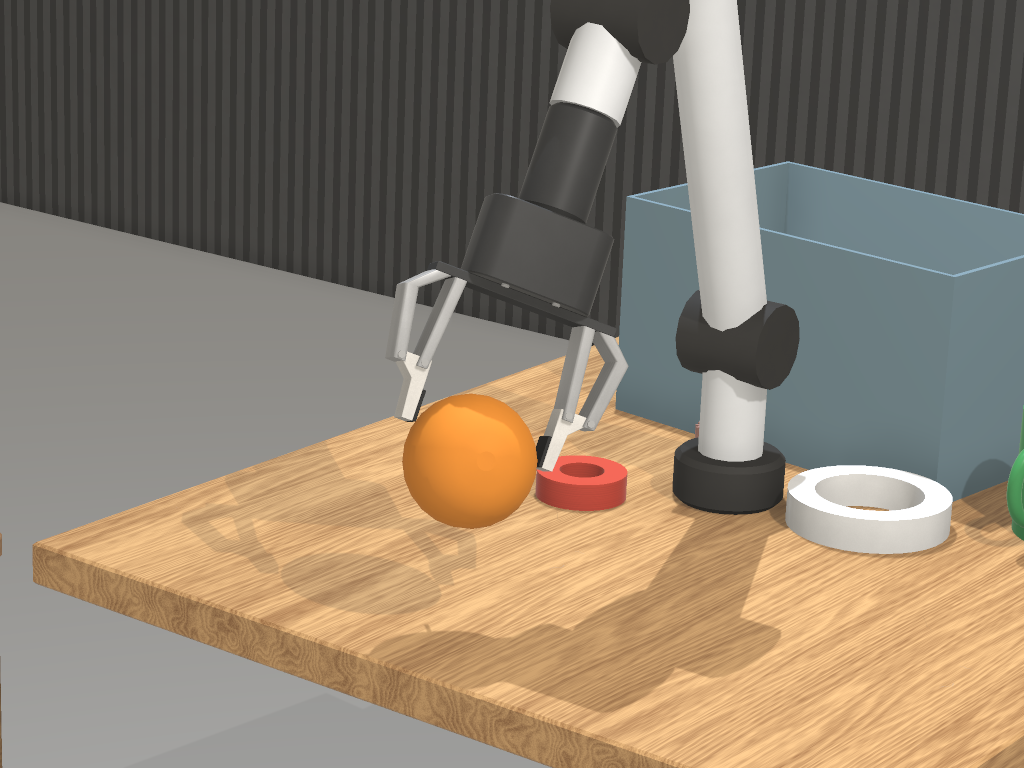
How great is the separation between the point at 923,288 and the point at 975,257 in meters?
0.216

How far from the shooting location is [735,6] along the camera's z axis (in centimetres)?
176.8

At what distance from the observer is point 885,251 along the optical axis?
2163mm

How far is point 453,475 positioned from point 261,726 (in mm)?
1966

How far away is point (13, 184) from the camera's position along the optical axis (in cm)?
612.1

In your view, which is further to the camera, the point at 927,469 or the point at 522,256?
the point at 927,469

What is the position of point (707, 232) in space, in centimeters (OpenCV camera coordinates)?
(13.2, -10.2, 184.1)

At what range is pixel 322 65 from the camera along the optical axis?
5500 mm

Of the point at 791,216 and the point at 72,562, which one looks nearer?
the point at 72,562

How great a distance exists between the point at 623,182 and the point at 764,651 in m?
3.488

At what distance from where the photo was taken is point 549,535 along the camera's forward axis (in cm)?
185.3

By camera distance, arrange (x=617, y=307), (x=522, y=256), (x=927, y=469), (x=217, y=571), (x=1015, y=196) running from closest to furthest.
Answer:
(x=522, y=256) → (x=217, y=571) → (x=927, y=469) → (x=1015, y=196) → (x=617, y=307)

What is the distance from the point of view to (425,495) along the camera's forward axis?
163.3 cm

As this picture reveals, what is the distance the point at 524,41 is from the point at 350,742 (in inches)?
80.26

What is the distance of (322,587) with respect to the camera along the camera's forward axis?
5.727 feet

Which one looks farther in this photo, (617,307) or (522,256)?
(617,307)

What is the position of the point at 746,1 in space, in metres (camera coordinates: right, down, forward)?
(0.418, -0.682, 4.872)

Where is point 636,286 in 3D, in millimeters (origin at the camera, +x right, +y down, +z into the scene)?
(95, -75, 2088)

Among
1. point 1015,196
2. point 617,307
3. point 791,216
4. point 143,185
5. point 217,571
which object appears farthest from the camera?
point 143,185

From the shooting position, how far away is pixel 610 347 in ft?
5.502

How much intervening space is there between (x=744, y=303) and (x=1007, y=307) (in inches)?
8.21

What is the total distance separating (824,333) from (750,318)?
0.117 m

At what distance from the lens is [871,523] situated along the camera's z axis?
72.34 inches
